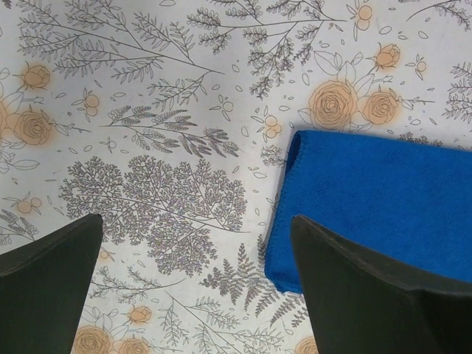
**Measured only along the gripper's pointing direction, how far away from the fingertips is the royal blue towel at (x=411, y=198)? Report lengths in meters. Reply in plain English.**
In the gripper's forward direction, the gap from the tips to the royal blue towel at (x=411, y=198) measures 0.084 meters.

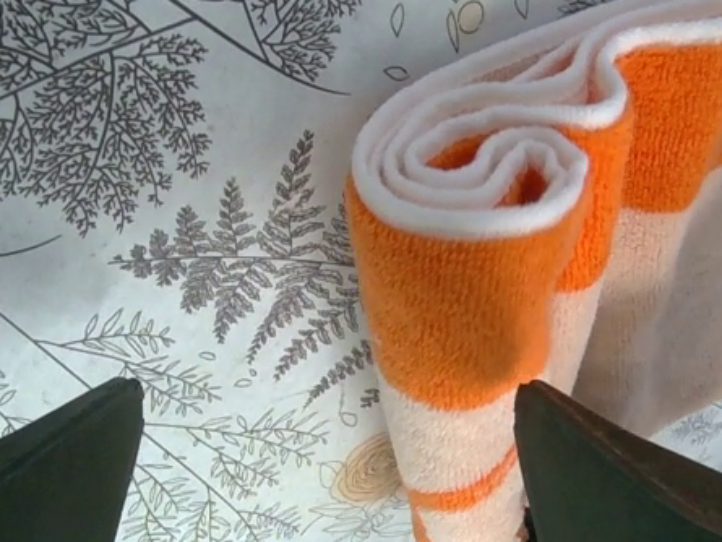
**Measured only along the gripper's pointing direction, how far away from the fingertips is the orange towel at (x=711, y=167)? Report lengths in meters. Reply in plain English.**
In the gripper's forward direction, the gap from the tips to the orange towel at (x=711, y=167) measures 0.073 meters.

